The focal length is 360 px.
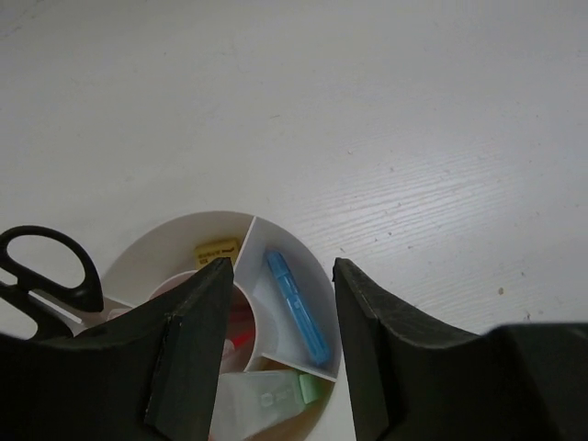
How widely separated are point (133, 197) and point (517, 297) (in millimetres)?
340

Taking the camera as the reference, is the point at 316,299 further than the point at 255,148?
No

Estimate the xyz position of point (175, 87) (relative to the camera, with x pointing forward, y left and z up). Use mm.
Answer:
(370, 126, 143)

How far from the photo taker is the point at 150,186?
0.333 meters

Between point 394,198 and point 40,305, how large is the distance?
0.866 feet

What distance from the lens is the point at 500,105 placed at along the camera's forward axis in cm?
34.6

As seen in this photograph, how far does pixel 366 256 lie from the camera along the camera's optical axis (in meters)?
0.302

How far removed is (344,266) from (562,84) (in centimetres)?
36.4

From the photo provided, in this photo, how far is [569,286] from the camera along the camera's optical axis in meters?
0.286

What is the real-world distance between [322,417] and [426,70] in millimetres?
336

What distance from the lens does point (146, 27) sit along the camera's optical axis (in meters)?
0.400

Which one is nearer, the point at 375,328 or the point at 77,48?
the point at 375,328

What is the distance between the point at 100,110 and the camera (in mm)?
364

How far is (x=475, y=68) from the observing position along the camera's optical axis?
362mm

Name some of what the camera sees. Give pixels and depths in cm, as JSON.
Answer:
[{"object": "stationery", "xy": [296, 308], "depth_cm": 21.2}, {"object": "tub", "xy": [188, 223], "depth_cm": 22.2}]

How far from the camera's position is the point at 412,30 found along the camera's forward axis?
382 mm

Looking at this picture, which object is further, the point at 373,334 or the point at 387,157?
the point at 387,157

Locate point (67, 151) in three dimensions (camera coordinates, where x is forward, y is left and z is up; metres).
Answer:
(0.350, 0.225, 0.073)
